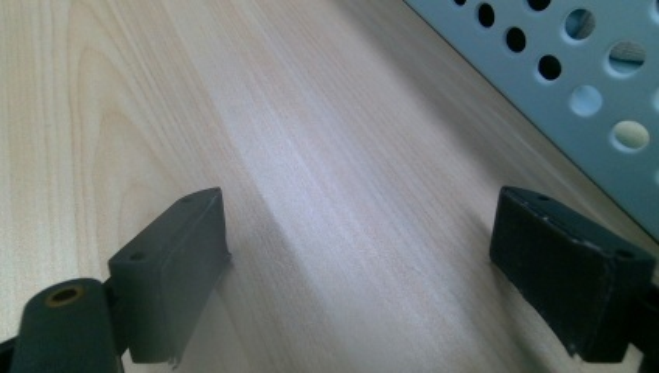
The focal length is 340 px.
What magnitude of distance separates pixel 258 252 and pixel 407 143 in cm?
6.4

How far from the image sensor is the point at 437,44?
5.72 inches

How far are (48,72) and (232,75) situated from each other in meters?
0.08

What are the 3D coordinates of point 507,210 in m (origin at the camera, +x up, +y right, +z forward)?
(-0.006, 0.043, 0.081)

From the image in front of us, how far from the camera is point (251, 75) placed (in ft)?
0.46

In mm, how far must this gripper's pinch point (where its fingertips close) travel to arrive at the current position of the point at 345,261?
20

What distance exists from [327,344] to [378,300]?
0.02 metres

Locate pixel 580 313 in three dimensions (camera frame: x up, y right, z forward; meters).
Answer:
(-0.023, 0.046, 0.062)

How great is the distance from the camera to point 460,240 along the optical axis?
0.340 ft

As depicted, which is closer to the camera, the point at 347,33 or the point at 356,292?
the point at 356,292

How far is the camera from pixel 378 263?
10.1 centimetres

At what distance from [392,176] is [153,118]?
9.3 centimetres

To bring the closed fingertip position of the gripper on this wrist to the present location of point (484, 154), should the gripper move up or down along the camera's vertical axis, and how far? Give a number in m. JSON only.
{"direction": "up", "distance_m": 0.018}

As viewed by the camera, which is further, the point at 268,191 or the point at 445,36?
the point at 445,36

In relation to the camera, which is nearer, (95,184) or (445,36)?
(95,184)

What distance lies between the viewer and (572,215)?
0.07 m

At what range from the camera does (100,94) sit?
136mm

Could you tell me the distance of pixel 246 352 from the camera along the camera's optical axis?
90 mm

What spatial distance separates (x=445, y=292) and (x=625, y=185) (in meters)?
0.06

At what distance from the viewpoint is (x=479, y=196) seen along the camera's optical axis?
0.11 meters

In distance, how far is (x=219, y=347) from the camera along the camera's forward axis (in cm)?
9.0

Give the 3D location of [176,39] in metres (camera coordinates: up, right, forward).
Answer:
(0.066, -0.069, 0.151)

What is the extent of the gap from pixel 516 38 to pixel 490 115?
0.089ft

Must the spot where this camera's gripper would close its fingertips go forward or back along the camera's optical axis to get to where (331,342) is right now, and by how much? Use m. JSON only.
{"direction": "back", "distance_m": 0.022}

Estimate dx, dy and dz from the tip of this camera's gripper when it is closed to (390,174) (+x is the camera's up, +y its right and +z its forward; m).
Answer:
(0.010, 0.012, 0.003)

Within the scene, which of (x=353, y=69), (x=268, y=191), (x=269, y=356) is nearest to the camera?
(x=269, y=356)

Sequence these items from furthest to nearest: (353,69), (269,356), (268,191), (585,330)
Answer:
(353,69)
(268,191)
(269,356)
(585,330)
